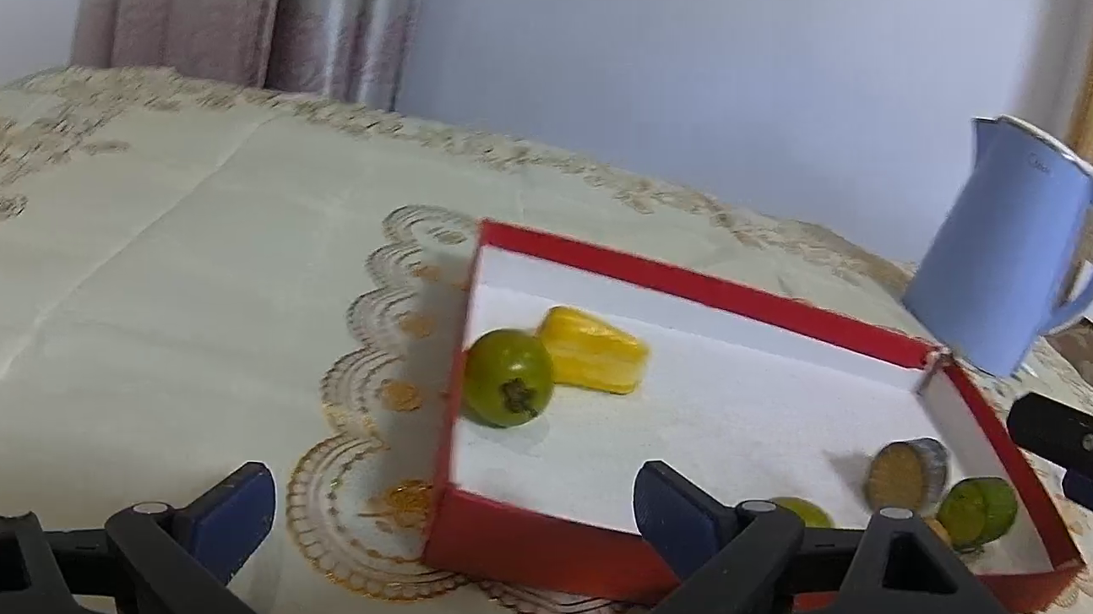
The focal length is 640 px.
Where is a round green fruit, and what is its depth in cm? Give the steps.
Pixel: (508, 379)
Edge pixels: (508, 328), (508, 427)
Span in the image = 427 − 328 = 99 px
Real span ≈ 3.4 cm
Depth = focal length × real span ÷ span in the image = 640 × 3.4 ÷ 99 = 22.0 cm
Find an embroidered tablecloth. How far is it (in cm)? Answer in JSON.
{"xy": [80, 282], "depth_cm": 24.0}
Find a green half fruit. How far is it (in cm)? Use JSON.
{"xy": [977, 510], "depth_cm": 20.6}
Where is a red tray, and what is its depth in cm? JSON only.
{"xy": [707, 286], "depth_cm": 31.9}
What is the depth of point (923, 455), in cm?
21.6
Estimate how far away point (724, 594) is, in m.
0.071
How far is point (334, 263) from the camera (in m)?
0.309
